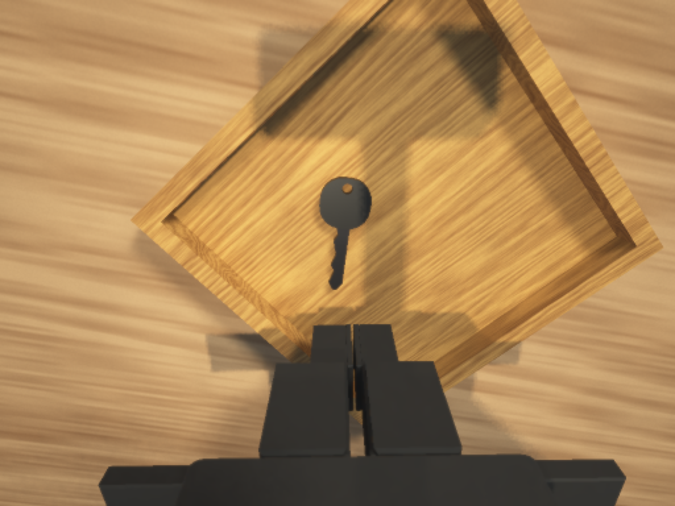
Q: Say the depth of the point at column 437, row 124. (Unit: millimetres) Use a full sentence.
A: Along the camera's viewing axis, the point at column 437, row 124 is 145mm out.
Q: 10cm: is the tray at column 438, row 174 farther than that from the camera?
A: yes
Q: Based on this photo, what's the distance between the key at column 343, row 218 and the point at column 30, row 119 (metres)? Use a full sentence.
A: The distance of the key at column 343, row 218 from the point at column 30, row 119 is about 0.119m.
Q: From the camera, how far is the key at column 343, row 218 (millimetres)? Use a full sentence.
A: The key at column 343, row 218 is at a depth of 154mm.
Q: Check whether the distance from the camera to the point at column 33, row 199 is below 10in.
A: yes
